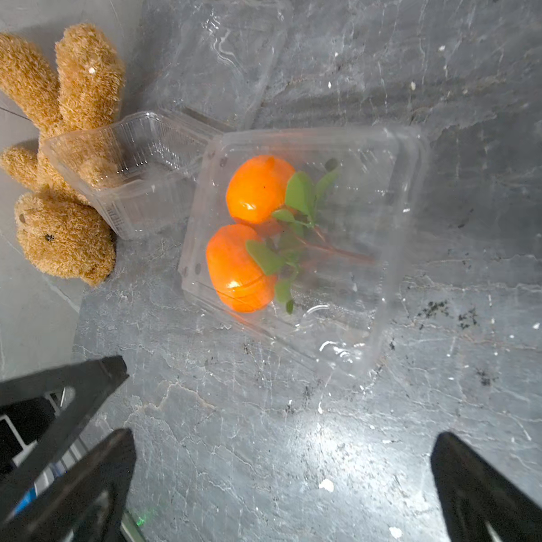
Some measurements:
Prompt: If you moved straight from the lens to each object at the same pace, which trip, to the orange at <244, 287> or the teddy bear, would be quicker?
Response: the orange

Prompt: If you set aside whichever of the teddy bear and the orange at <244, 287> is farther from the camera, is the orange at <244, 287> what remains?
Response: yes

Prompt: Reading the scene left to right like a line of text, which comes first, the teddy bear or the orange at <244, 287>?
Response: the teddy bear

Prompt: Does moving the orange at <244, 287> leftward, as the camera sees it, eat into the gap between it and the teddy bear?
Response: yes

